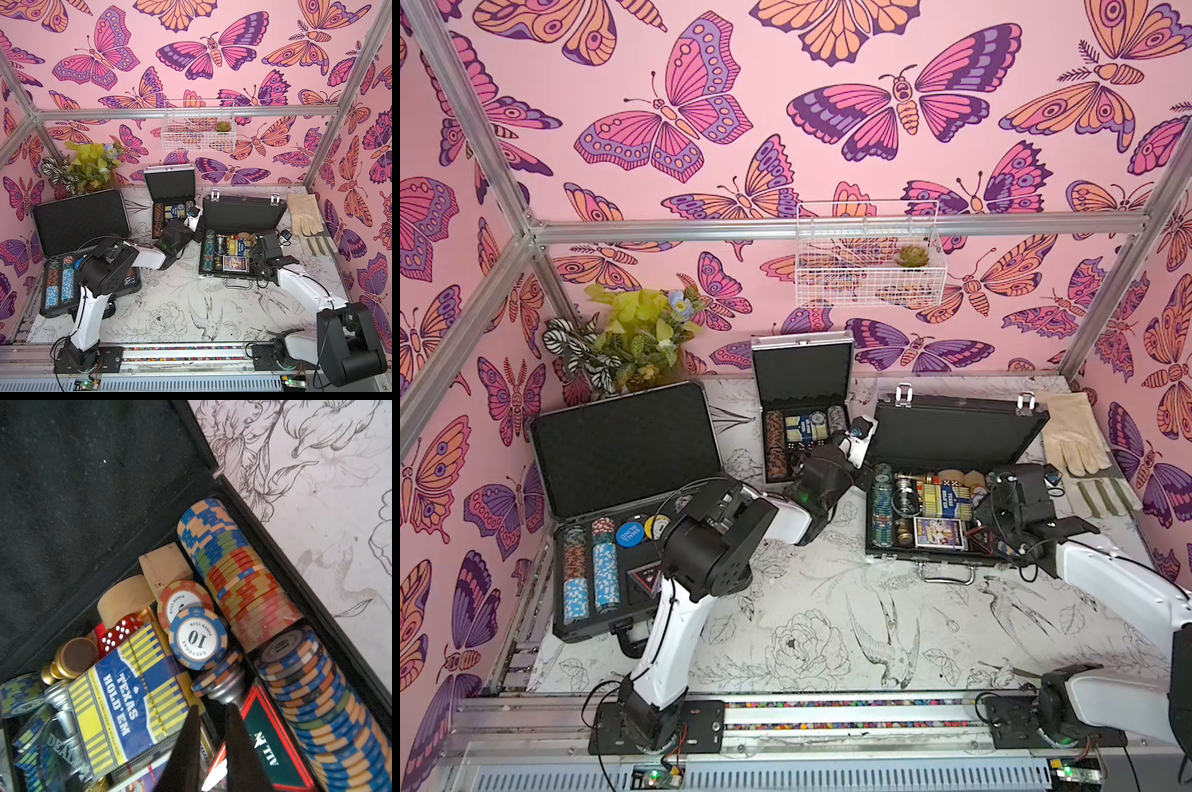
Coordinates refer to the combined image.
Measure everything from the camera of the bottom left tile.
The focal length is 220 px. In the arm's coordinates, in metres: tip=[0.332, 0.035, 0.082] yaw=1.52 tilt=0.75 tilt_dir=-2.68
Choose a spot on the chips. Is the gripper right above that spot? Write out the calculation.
Chips: at (260, 576)
Where the gripper would land: (238, 696)
Offset right in the picture ≈ 0.016 m
Offset up in the picture ≈ 0.065 m
Picture right, in the arm's axes = (cos(yaw), sin(yaw)) = (cos(1.52), sin(1.52)) = (0.051, 0.999)
Picture up, in the arm's axes = (-sin(yaw), cos(yaw)) = (-0.999, 0.051)
Move = offset right × picture right + offset up × picture up = 0.016 × (0.051, 0.999) + 0.065 × (-0.999, 0.051) = (-0.064, 0.019) m
New position = tip + move = (0.332, 0.035) + (-0.064, 0.019) = (0.268, 0.054) m
Distance to move = √((-0.064)² + 0.019²) = 0.067 m
Lined up (within 0.02 m)? 0.067 ≥ 0.02, so no
